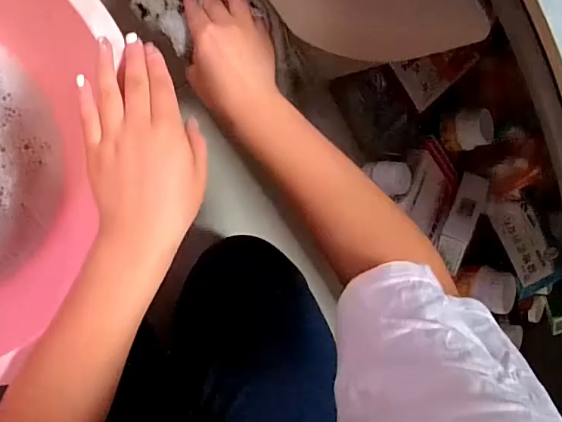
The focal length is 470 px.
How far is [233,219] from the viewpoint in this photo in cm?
56.7

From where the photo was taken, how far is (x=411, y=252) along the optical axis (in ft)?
1.14

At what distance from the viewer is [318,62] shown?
0.42 meters

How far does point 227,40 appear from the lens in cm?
36.0

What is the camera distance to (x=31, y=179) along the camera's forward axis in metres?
0.44

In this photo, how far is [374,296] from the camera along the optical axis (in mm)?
286

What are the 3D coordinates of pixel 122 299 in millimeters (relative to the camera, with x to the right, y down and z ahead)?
(-96, 56, 274)

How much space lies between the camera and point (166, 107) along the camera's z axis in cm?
29.6

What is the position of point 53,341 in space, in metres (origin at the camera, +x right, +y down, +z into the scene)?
(-0.141, 0.087, 0.265)

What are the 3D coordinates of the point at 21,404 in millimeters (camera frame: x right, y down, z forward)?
(-158, 132, 250)

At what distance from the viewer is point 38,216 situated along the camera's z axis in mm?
450

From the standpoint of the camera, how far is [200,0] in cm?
38.8
